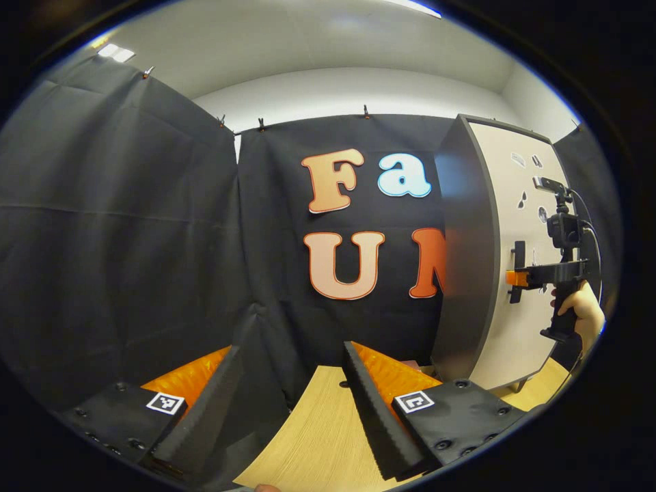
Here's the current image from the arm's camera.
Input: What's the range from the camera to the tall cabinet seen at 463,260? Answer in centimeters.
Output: 55.9
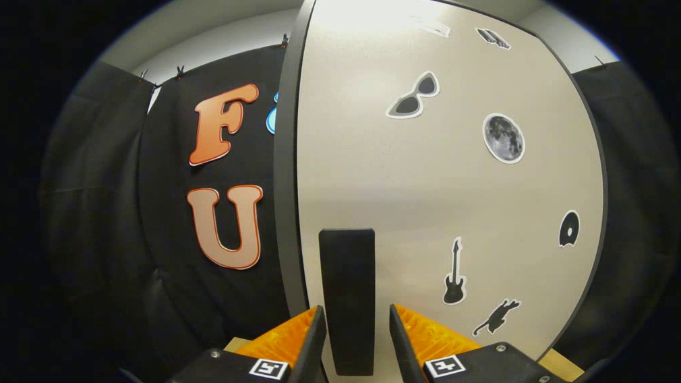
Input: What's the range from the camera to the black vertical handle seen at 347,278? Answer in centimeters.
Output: 12.0
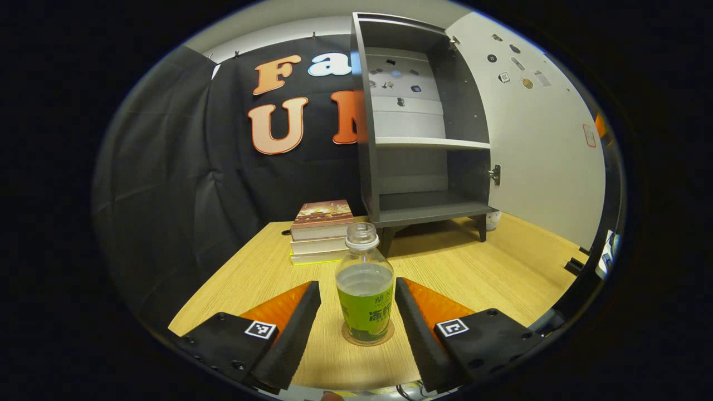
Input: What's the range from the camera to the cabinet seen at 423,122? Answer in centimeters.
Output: 61.3
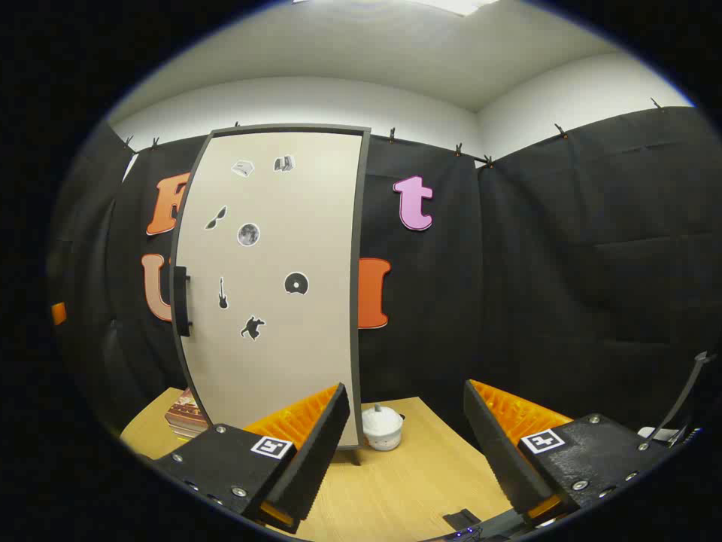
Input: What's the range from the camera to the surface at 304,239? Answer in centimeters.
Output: 44.1
